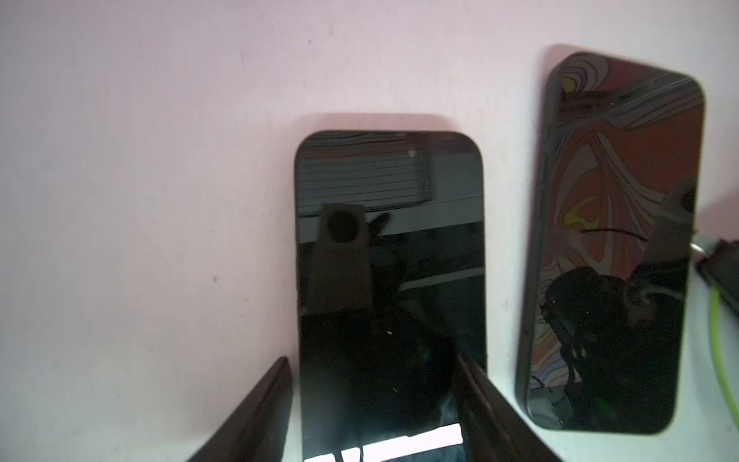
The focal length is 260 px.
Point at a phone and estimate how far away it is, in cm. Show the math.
Position in the image: (622, 124)
Endpoints: (592, 430), (627, 61)
Span in the image = sqrt((627 - 592)^2 + (430 - 61)^2) = 371 px
Physical span ≈ 14.6 cm
Distance = focal length * physical span / span in the image = 260 * 14.6 / 371 = 10.2 cm
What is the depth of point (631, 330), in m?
0.109
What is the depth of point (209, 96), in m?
0.096
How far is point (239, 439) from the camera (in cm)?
6.1
